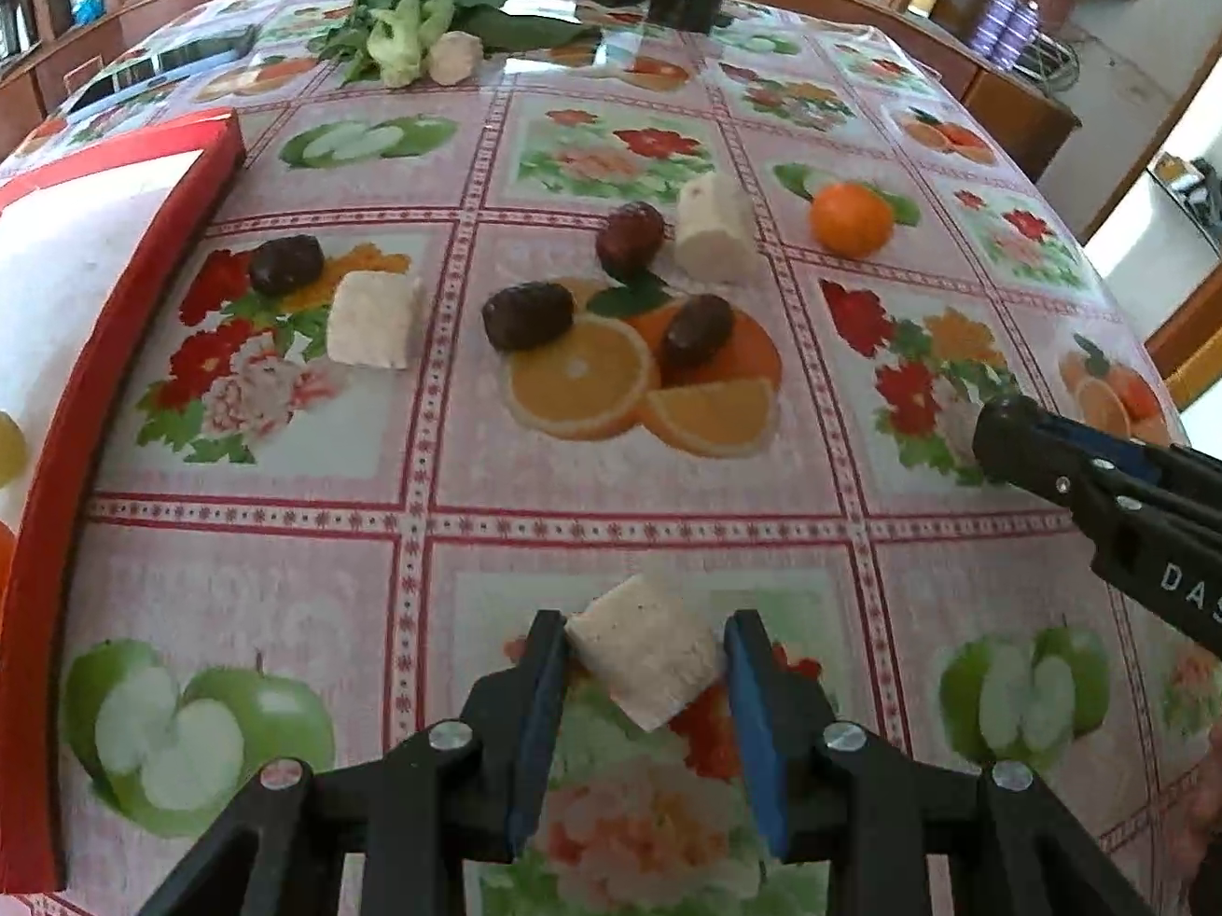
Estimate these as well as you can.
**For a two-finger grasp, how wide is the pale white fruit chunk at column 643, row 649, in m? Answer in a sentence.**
To grasp the pale white fruit chunk at column 643, row 649, the gripper must open about 0.022 m.

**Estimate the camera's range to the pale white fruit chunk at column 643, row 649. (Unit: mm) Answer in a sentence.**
The pale white fruit chunk at column 643, row 649 has a depth from the camera of 104 mm.

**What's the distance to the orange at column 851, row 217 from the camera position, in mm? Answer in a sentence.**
The distance from the camera to the orange at column 851, row 217 is 203 mm.

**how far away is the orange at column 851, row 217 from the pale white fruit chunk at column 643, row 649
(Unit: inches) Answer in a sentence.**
The 3D distance between the pale white fruit chunk at column 643, row 649 and the orange at column 851, row 217 comes to 7.4 in.

